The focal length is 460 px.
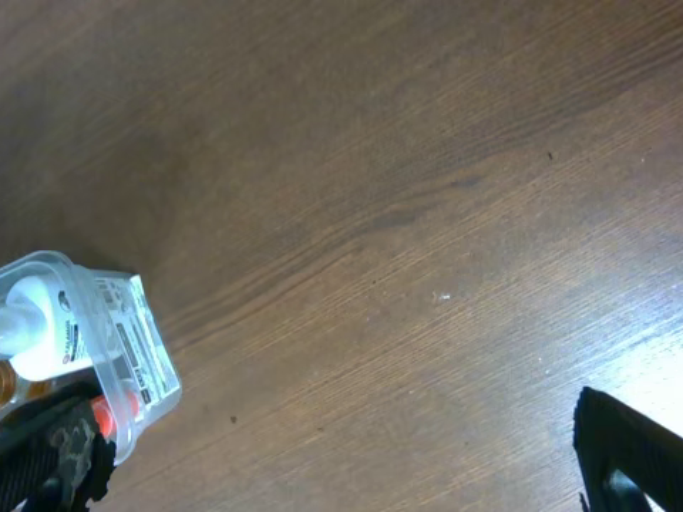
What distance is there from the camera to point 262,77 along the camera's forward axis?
35.4 cm

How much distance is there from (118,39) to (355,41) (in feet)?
0.638

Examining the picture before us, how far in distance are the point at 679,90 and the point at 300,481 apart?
38.5 cm

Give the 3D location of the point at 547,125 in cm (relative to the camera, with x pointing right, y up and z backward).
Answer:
(14.5, 9.2, -33.3)

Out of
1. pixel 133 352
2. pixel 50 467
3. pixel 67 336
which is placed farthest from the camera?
pixel 133 352

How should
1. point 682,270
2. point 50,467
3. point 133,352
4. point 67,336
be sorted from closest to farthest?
point 50,467 → point 67,336 → point 133,352 → point 682,270

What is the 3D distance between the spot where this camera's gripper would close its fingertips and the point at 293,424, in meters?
0.267

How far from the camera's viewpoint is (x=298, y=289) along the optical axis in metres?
0.346

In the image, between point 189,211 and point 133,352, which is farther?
point 189,211

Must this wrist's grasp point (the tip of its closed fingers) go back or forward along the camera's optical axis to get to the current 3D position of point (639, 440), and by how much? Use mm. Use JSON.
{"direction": "back", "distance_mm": 24}

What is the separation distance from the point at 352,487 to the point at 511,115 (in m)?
0.293

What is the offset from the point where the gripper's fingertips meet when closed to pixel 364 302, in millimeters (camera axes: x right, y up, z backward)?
(22, 1, -246)

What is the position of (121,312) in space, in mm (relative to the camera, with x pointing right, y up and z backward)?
(-149, -38, -305)

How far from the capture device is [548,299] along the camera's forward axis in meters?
0.330

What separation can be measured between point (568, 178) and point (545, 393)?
0.496 ft

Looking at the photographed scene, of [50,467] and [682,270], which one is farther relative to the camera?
[682,270]

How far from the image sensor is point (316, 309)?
1.129ft

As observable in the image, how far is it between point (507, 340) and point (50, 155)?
0.388 m

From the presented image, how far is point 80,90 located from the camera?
1.208 feet

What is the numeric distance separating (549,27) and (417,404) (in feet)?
0.941

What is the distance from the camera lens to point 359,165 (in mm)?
345

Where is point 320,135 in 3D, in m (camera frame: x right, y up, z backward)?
(-0.016, 0.091, -0.348)

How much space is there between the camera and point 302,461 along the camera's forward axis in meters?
0.342

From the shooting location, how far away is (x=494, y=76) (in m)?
0.338

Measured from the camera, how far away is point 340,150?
0.346m

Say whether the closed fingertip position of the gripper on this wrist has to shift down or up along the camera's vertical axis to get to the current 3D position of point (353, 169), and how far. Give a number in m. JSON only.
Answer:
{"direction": "up", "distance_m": 0.099}

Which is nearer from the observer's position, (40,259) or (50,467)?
(50,467)
